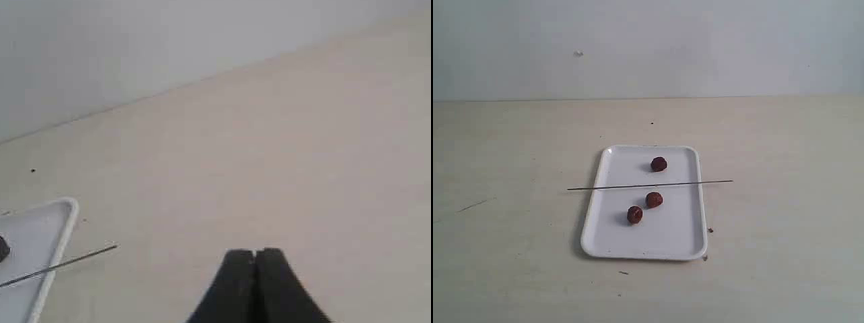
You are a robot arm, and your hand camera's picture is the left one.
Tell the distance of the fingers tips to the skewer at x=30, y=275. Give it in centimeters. 35.4 cm
